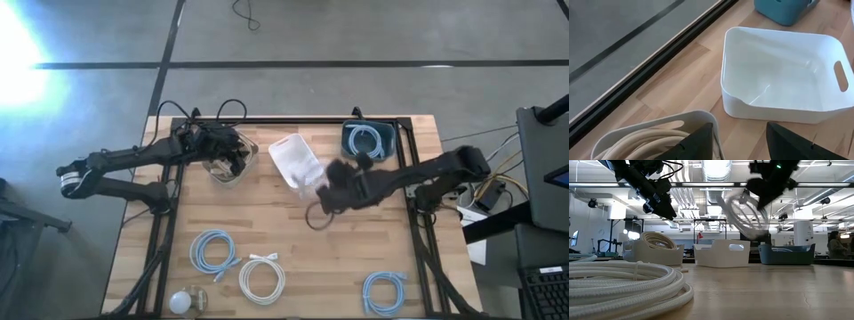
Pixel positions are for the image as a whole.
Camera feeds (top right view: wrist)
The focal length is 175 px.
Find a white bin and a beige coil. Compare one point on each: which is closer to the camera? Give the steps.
White bin: pixel (786, 75), depth: about 34.4 cm
Beige coil: pixel (647, 142), depth: about 18.3 cm
Comparison: 18.3 < 34.4
Closer: beige coil
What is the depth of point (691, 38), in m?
0.385
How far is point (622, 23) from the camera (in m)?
1.742
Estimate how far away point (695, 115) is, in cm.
21.3
